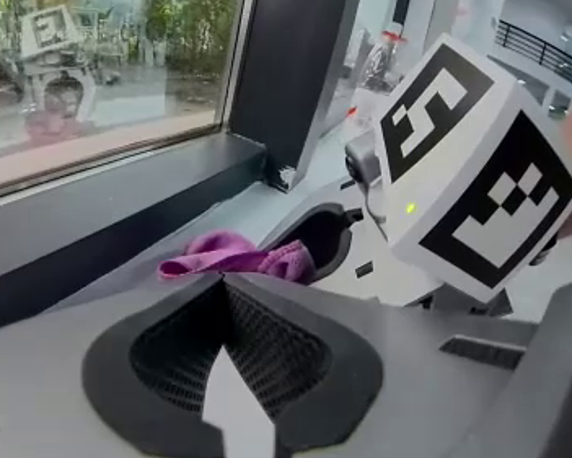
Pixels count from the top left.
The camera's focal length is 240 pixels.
the spot at (25, 41) distance from viewpoint (centimetres) ... 7.1
range the spot at (429, 17) to the spot at (25, 41) (centimetres) ... 284.6
depth reading for the spot at (214, 168) (centimetres) ... 23.1
the spot at (429, 17) z-depth (centimetres) ... 168.7
farther from camera (the spot at (419, 237) vs the spot at (87, 189)) ... spot at (87, 189)
the spot at (246, 242) camera depth (centimetres) ... 19.1
